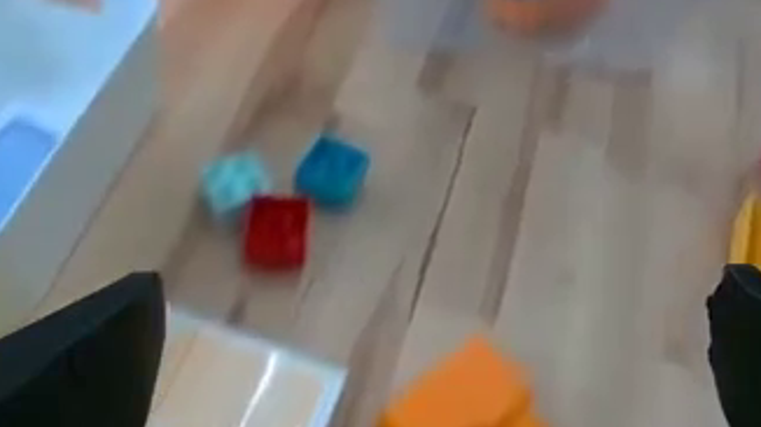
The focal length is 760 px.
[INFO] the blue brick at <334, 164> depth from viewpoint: 16.7 inches
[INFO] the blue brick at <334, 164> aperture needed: 1.4 inches
